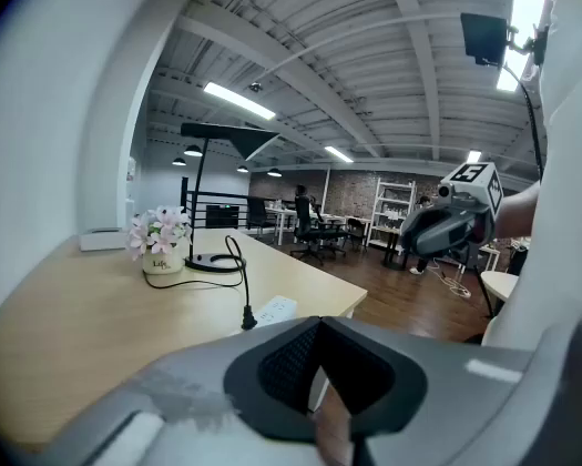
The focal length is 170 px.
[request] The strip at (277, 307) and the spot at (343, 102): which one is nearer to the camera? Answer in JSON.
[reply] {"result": "strip at (277, 307)"}
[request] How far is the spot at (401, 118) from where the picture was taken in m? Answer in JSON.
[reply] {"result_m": 2.19}
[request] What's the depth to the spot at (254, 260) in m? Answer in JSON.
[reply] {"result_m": 0.66}
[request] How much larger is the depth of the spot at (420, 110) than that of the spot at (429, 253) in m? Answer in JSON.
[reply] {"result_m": 1.62}
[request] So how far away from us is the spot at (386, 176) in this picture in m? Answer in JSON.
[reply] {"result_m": 3.76}
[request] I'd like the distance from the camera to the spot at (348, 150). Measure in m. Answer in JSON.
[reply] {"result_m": 4.05}
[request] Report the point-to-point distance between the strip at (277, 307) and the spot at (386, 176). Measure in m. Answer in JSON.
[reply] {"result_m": 4.51}
